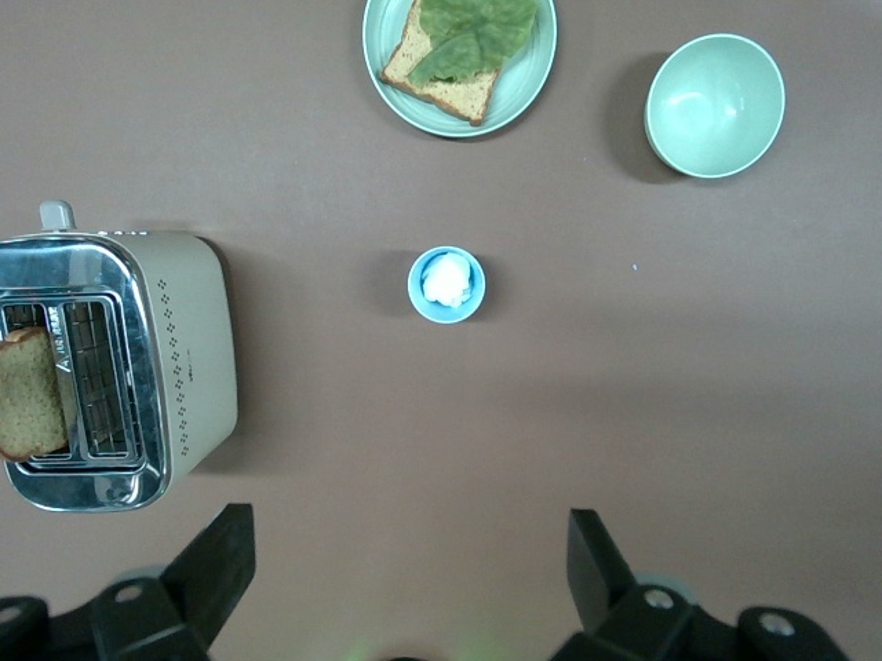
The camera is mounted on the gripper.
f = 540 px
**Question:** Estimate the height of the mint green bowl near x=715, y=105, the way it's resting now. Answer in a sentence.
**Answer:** The mint green bowl near x=715, y=105 rises 49 millimeters from the work surface.

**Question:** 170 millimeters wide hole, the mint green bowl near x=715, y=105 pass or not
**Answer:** yes

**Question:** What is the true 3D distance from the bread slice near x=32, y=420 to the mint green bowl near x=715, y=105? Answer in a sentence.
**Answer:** A string stretched from the bread slice near x=32, y=420 to the mint green bowl near x=715, y=105 would measure 713 millimeters.

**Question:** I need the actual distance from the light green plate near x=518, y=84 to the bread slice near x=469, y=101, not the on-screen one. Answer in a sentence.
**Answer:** The estimated distance from the bread slice near x=469, y=101 to the light green plate near x=518, y=84 is 59 millimeters.

